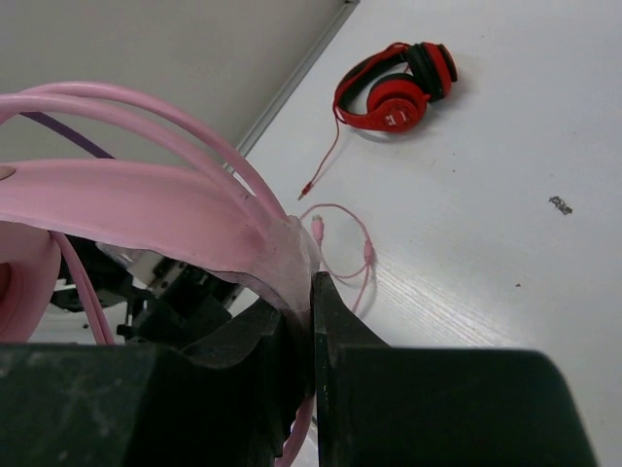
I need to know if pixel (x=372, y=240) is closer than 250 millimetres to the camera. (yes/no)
No
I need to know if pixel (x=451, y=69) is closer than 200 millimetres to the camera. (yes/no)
No
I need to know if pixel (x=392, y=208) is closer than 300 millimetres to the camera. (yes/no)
No
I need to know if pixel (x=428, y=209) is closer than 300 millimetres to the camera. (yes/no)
No
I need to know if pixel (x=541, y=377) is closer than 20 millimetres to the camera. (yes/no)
No
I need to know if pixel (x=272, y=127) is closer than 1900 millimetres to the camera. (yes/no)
Yes
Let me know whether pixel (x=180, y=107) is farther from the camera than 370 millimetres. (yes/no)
Yes
